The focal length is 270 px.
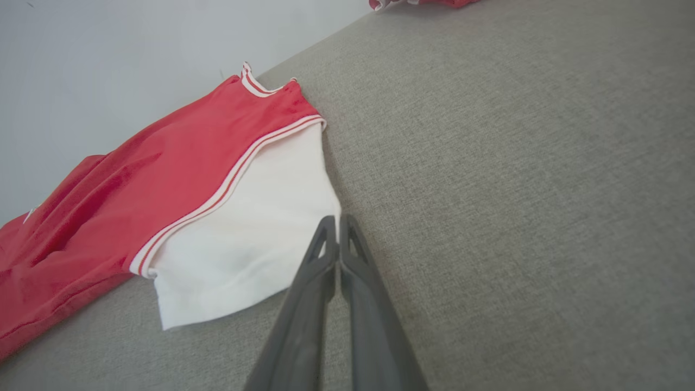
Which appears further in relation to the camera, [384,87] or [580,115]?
[384,87]

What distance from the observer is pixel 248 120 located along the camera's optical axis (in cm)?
23.0

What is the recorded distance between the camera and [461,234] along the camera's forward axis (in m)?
0.114

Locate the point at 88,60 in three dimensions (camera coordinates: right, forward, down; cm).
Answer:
(-47.6, 45.4, -28.5)

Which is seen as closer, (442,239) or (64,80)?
(442,239)

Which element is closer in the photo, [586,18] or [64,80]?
[586,18]

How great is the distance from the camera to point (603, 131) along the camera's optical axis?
113mm

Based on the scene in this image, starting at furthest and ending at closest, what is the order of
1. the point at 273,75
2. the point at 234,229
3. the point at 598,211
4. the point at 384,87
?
the point at 273,75 → the point at 384,87 → the point at 234,229 → the point at 598,211

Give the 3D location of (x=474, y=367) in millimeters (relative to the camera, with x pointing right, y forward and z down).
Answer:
(43, 90, 52)

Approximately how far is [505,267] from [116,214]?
28.3 centimetres

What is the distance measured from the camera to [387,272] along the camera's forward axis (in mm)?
118

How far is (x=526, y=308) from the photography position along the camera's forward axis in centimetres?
9.2

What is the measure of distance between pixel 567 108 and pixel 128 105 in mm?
701

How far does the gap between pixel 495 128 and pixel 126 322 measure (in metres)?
0.249

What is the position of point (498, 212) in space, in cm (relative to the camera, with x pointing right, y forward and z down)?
(6.4, 11.3, -0.1)

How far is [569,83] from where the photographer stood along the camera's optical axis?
0.135m

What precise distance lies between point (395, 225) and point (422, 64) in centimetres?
13.7

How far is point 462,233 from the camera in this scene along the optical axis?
0.114 m

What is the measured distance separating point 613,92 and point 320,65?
23.5cm

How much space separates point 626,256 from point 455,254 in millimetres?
56

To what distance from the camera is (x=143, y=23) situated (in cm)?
43.5

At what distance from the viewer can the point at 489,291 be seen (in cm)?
9.9

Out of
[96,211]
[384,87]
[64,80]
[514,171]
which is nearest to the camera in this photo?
[514,171]
